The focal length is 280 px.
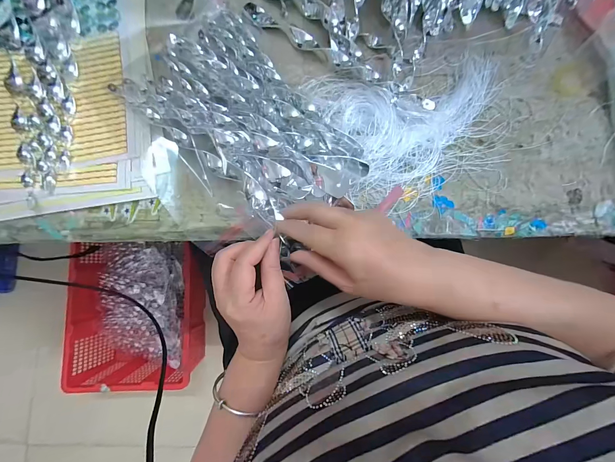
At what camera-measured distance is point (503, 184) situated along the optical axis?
0.350 metres

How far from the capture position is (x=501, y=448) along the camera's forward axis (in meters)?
0.152

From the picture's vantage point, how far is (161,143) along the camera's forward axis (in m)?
0.361

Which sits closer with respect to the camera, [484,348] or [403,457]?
[403,457]

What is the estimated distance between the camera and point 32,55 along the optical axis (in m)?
0.369

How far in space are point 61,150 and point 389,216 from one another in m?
0.431

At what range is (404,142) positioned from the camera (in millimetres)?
347

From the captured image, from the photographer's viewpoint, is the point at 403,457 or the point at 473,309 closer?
the point at 403,457

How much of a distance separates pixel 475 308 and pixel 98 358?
108.7 centimetres

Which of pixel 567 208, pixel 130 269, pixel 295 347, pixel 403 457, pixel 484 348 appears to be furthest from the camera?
pixel 130 269

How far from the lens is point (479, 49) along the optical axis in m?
0.369

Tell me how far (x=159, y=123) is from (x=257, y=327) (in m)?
0.293

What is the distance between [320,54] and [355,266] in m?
0.312

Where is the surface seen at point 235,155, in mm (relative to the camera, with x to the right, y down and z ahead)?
(-82, -85, 312)

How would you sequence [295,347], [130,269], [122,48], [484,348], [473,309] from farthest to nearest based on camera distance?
[130,269], [122,48], [295,347], [473,309], [484,348]

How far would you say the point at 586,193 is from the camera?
34.2 centimetres

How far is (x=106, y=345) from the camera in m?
0.901

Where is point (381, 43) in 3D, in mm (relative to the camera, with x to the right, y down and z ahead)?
(101, -255, 376)

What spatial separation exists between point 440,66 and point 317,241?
0.316m

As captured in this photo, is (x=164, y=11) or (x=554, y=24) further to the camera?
(x=164, y=11)

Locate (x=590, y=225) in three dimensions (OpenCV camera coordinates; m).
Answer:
(0.346, -0.007, 0.337)

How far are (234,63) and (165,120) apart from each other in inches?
4.76

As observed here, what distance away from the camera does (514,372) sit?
6.79 inches
